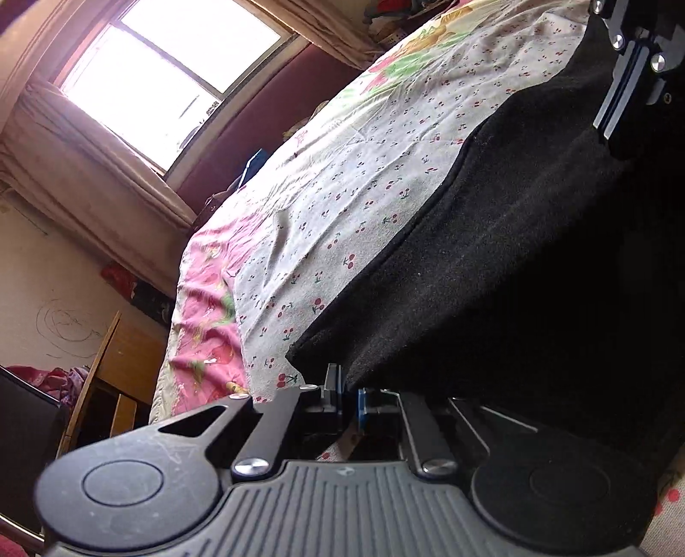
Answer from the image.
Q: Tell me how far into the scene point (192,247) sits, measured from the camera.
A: approximately 3.3 feet
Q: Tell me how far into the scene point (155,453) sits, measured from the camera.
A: approximately 0.2 feet
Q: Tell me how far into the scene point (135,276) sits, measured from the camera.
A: approximately 5.9 feet
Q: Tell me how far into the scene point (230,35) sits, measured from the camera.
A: approximately 5.1 feet
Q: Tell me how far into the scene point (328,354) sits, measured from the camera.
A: approximately 0.6 feet
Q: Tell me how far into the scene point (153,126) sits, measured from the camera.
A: approximately 5.6 feet
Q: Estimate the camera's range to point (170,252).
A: approximately 5.9 feet
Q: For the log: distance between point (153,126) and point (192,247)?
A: approximately 4.9 feet
